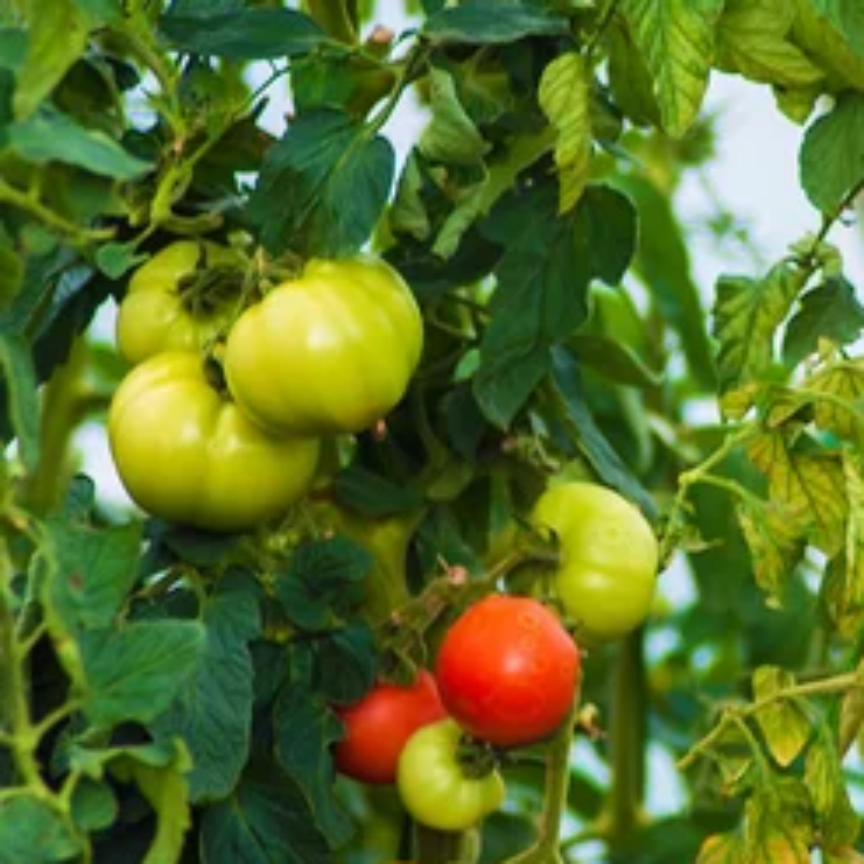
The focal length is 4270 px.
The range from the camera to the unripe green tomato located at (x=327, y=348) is 5.3 feet.
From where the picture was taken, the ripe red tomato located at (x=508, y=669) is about 5.4 feet away.
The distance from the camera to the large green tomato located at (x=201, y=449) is 5.4 feet.
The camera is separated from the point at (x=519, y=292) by 5.5 feet.
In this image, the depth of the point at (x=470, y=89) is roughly 5.7 feet.
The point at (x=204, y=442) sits 5.4 feet from the camera.
